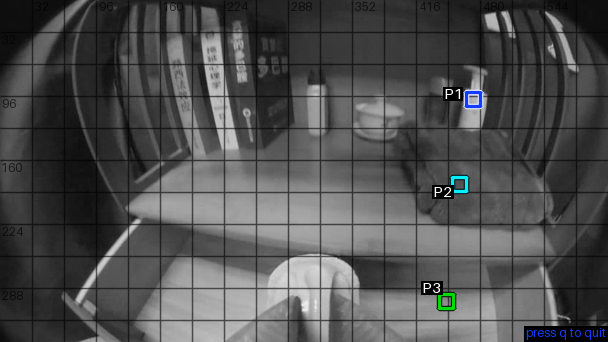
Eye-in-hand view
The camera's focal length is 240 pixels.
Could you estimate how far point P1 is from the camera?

About 31.3cm.

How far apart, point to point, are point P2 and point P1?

About 24.8cm.

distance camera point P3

About 20.8cm.

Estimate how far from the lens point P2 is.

About 18.9cm.

